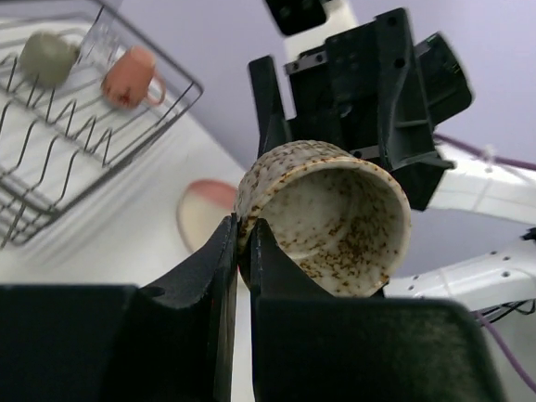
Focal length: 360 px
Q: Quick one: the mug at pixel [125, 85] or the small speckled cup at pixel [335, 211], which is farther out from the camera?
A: the mug
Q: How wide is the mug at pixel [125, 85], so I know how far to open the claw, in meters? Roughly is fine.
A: 0.09 meters
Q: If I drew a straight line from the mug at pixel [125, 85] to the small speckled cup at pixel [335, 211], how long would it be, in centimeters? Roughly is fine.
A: 51 centimeters
